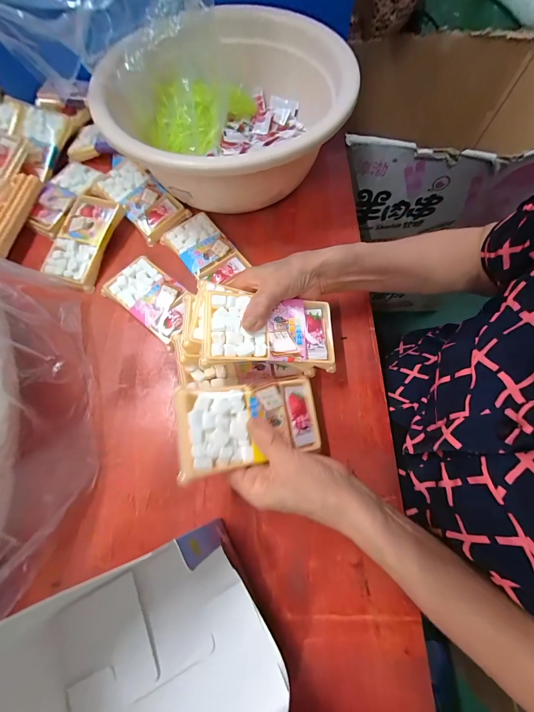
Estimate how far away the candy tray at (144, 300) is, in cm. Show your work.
Endpoints: (115, 275), (181, 329)
Actual span ~ 11.0 cm
Span in pixels = sqrt((181 - 115)**2 + (329 - 275)**2) = 85 px
Focal length ~ 280 px
Distance = focal length * actual span / span in pixels = 280 * 11.0 / 85 = 36.2 cm
